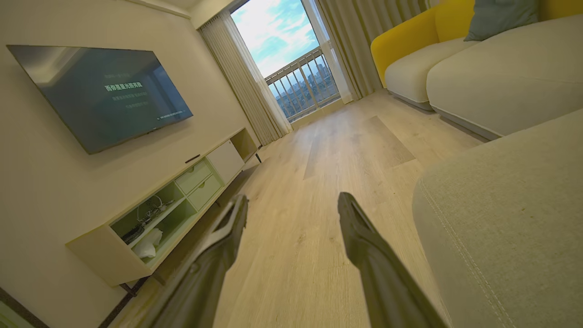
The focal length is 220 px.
distance camera to the point at column 192, row 57: 3.01 meters
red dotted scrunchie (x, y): red dotted scrunchie not visible
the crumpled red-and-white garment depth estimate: no crumpled red-and-white garment in this image
closer to camera (the point at column 179, row 125 vs the wall-mounted television): the wall-mounted television
